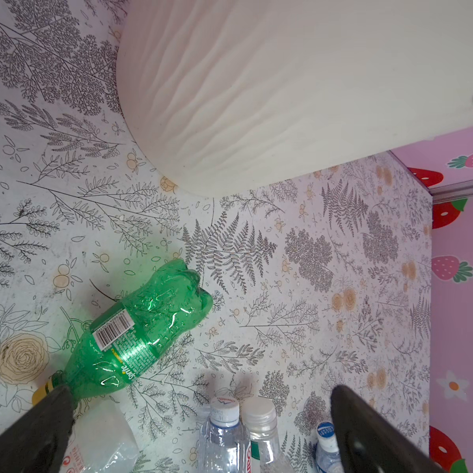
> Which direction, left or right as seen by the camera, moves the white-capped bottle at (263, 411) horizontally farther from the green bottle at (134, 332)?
Right.
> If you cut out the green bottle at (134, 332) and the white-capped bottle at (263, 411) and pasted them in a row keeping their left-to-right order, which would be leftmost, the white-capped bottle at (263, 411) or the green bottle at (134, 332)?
The green bottle.
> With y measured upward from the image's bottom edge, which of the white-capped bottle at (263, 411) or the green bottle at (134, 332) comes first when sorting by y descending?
The green bottle.
